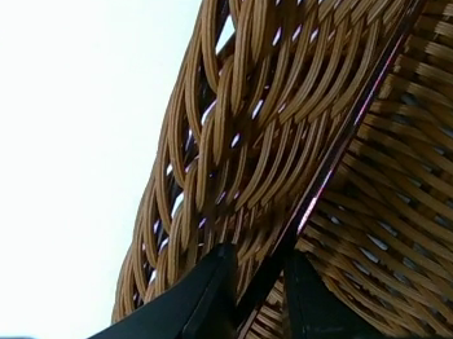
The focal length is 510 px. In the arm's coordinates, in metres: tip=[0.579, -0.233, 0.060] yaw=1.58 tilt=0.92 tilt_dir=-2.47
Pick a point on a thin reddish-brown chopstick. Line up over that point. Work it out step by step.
Thin reddish-brown chopstick: pixel (335, 153)
Spot straight below the gripper: (309, 240)
Offset right in the picture ≈ 0.013 m
Offset up in the picture ≈ 0.030 m
Picture right, in the arm's axes = (cos(yaw), sin(yaw)) = (cos(1.58), sin(1.58)) = (-0.009, 1.000)
Picture up, in the arm's axes = (-sin(yaw), cos(yaw)) = (-1.000, -0.009)
Move = offset right × picture right + offset up × picture up = 0.013 × (-0.009, 1.000) + 0.030 × (-1.000, -0.009) = (-0.030, 0.013) m
New position = tip + move = (0.579, -0.233) + (-0.030, 0.013) = (0.549, -0.220) m
Length of the move = √((-0.030)² + 0.013²) = 0.033 m
Lined up before the move (within 0.02 m)? 0.033 ≥ 0.02, so no
